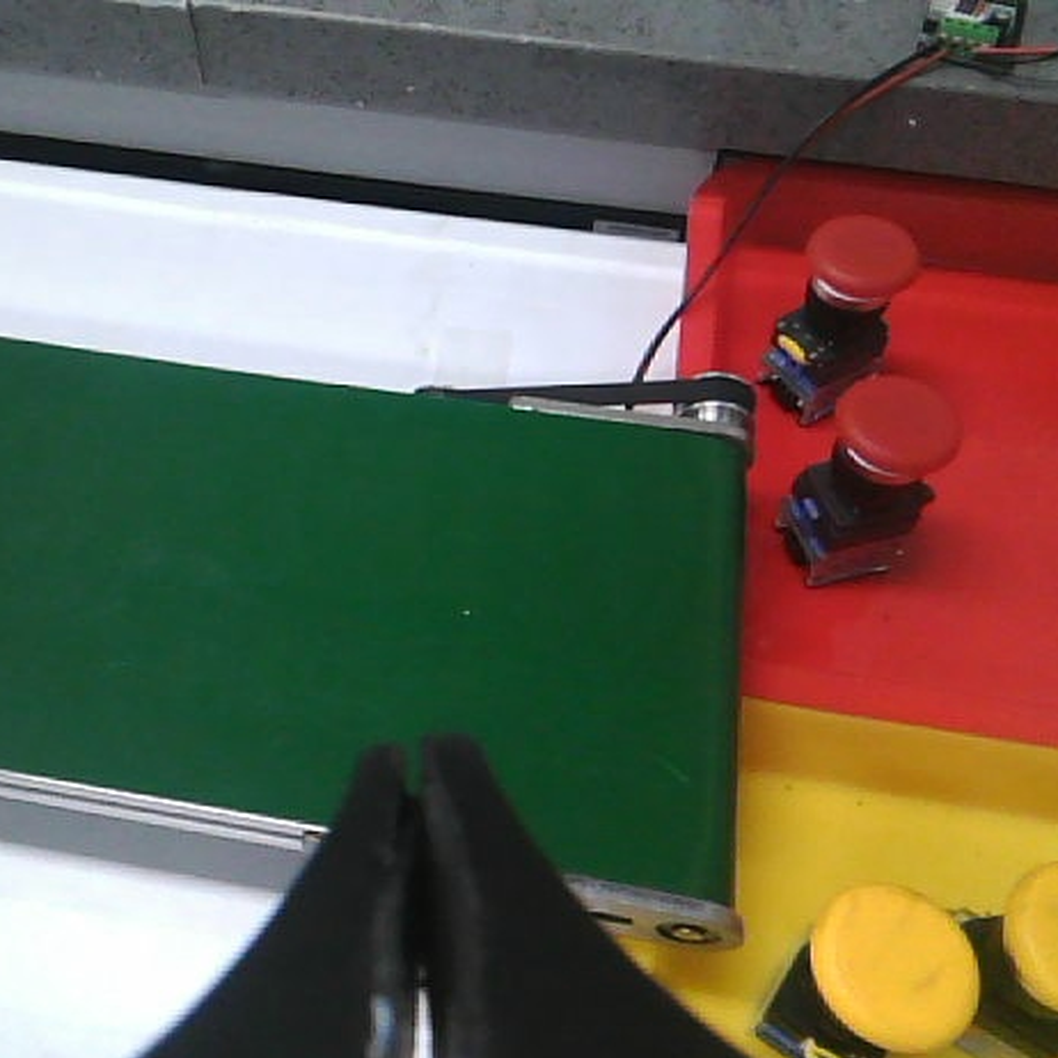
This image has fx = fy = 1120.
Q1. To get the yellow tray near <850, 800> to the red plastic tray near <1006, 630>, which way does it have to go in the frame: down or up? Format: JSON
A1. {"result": "up"}

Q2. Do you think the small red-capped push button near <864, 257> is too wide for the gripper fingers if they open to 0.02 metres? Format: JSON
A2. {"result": true}

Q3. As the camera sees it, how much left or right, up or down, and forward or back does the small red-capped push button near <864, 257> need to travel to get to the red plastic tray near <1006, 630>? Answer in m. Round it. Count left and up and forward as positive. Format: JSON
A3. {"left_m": -0.05, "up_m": -0.13, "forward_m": 0.00}

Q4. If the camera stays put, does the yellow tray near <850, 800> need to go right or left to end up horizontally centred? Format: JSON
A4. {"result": "left"}

